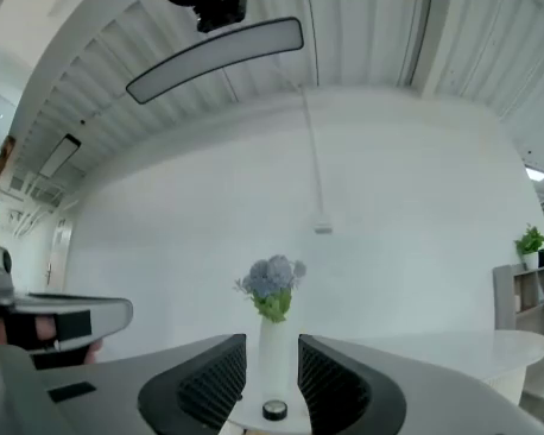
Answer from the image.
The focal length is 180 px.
depth excess of the spot at pixel (x=209, y=170) over the spot at pixel (x=188, y=314): 38.4 cm
depth reading for the spot at pixel (x=421, y=208): 85.6 cm
the spot at pixel (x=421, y=208) distance from the white vase @ (x=272, y=351): 105.5 cm
distant one of the spot at pixel (x=316, y=239), the white vase @ (x=272, y=351): The spot at pixel (x=316, y=239)
the spot at pixel (x=116, y=291) camera range: 111.6 cm
the spot at pixel (x=190, y=227) camera depth: 114.4 cm
